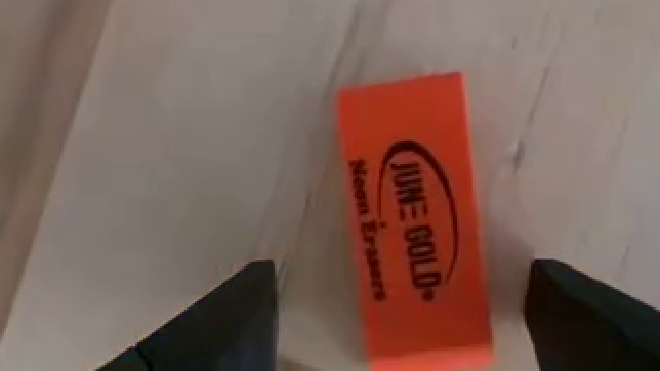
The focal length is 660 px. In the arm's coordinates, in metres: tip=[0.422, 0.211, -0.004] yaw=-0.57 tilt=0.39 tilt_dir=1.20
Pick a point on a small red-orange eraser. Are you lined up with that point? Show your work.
Small red-orange eraser: pixel (410, 246)
Going straight down, the gripper lands at: (414, 285)
Offset right in the image ≈ -0.001 m
Offset up in the image ≈ 0.007 m
Image right, in the arm's axes = (cos(yaw), sin(yaw)) = (cos(-0.57), sin(-0.57)) = (0.842, -0.540)
Image up, in the arm's axes = (-sin(yaw), cos(yaw)) = (0.540, 0.842)
Move = offset right × image right + offset up × image up = -0.001 × (0.842, -0.540) + 0.007 × (0.540, 0.842) = (0.003, 0.006) m
Goal = tip + move = (0.422, 0.211) + (0.003, 0.006) = (0.425, 0.217) m
Length of the move = √(0.003² + 0.006²) = 0.007 m
Lined up (within 0.02 m)? 0.007 < 0.02, so yes
